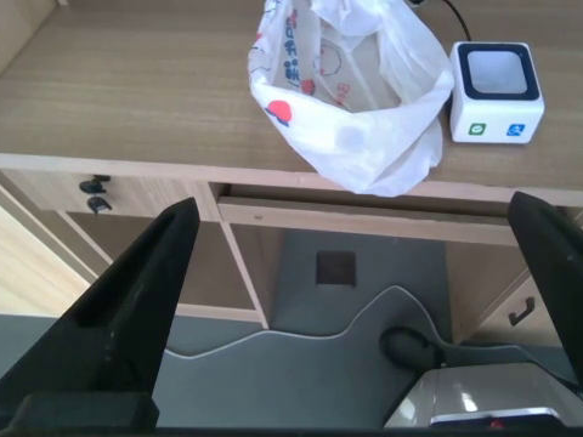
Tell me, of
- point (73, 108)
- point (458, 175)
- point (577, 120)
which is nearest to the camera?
point (458, 175)

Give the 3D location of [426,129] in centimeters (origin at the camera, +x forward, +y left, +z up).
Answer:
(46.6, -15.9, 10.4)

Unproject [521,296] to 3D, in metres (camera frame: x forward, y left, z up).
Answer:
(0.730, -0.434, -0.148)

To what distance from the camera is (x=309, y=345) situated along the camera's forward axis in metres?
1.072

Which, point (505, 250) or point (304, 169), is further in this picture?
point (505, 250)

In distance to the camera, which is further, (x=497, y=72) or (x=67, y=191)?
(x=67, y=191)

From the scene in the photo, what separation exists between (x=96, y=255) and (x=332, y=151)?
61.9 cm

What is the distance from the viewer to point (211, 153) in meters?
0.497

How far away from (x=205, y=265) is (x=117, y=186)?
55.7 cm

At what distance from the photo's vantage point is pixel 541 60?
22.69 inches

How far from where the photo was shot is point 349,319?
1.102m

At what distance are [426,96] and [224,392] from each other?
87.9cm

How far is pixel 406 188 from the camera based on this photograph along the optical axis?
43.8 cm

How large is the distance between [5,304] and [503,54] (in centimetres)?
121.2

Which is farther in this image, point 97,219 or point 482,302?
point 482,302

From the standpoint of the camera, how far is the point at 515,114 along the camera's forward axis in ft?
1.467

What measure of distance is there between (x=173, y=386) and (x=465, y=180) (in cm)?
91.2

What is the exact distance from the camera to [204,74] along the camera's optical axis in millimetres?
584

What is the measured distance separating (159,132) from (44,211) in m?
0.312

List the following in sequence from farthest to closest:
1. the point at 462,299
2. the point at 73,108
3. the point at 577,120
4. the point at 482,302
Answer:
the point at 462,299 → the point at 482,302 → the point at 73,108 → the point at 577,120

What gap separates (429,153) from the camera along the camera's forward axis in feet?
1.484

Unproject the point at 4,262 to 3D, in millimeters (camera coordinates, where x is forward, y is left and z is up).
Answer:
(819, 563, -88)

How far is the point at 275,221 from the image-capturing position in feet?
1.974
